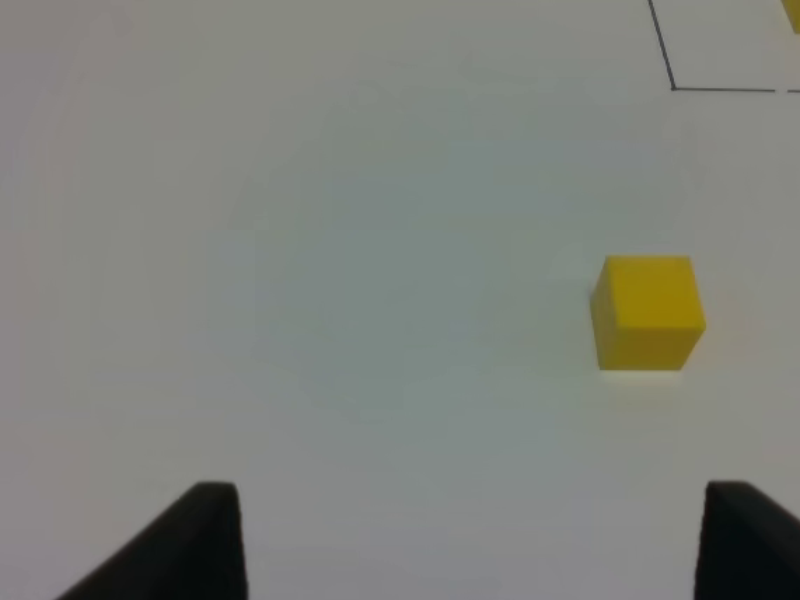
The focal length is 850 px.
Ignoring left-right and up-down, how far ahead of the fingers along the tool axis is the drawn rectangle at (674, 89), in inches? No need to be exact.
16in
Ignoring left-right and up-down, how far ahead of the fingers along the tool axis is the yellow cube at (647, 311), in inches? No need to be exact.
9in
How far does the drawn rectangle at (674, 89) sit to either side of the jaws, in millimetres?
right 130mm
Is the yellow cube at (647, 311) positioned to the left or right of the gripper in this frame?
right
